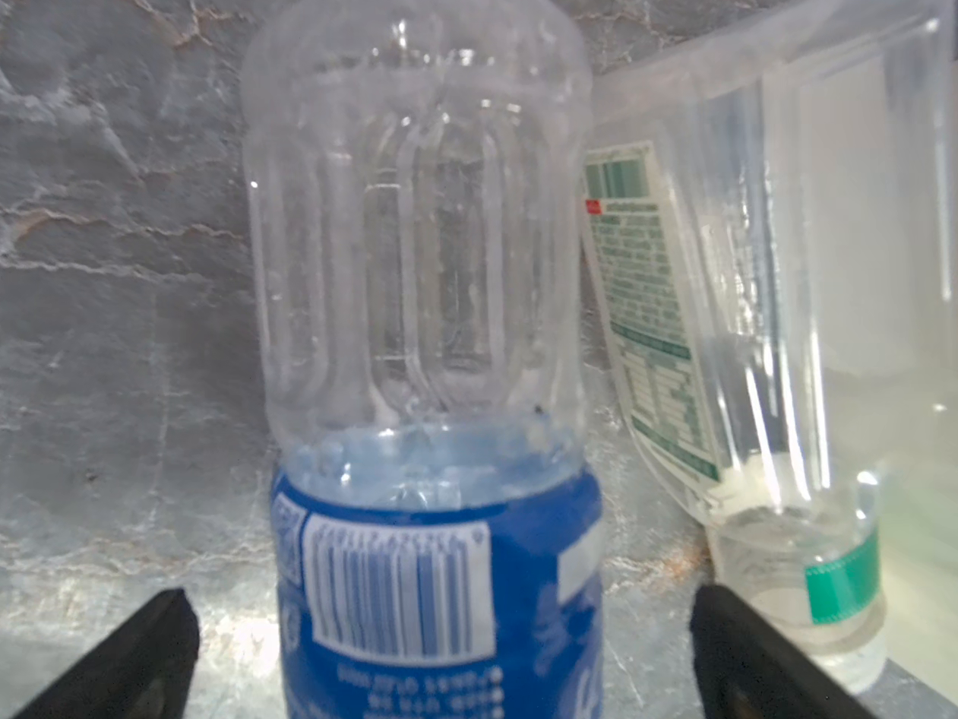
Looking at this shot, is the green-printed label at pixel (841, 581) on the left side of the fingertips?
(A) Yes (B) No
B
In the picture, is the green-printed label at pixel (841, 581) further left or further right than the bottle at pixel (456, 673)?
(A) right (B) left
A
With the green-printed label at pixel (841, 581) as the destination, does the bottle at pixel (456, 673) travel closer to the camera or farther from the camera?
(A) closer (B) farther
B
